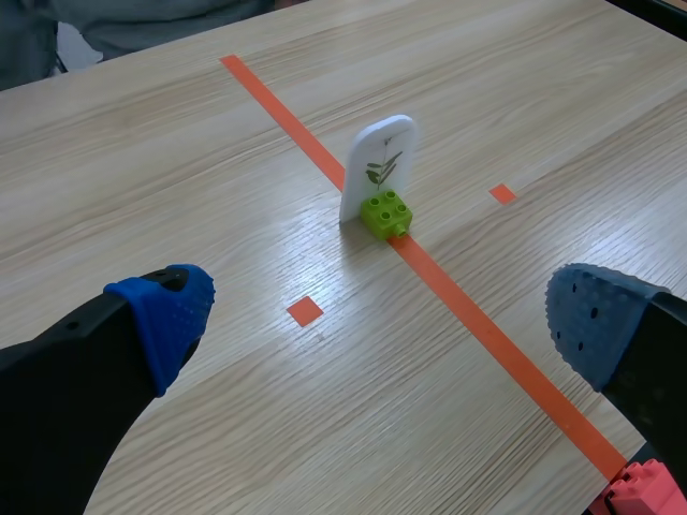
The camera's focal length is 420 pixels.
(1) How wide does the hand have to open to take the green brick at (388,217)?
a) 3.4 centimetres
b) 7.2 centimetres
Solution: a) 3.4 centimetres
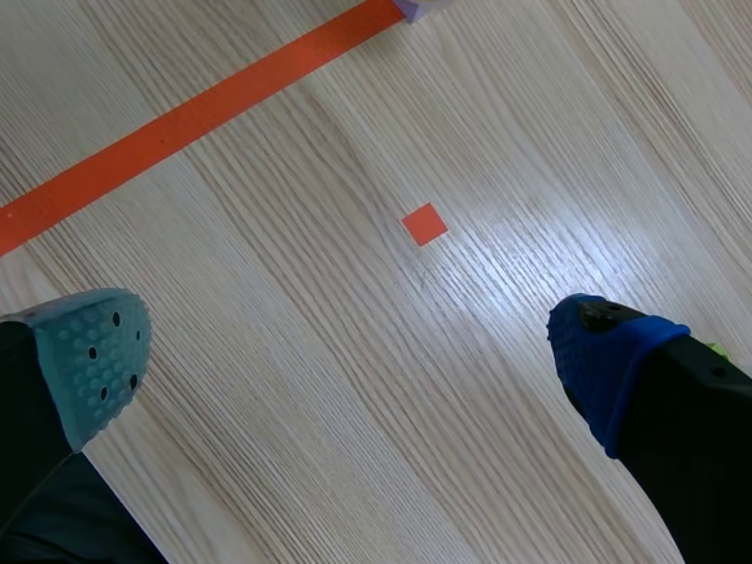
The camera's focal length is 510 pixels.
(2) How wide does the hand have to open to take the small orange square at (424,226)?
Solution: 1.9 centimetres
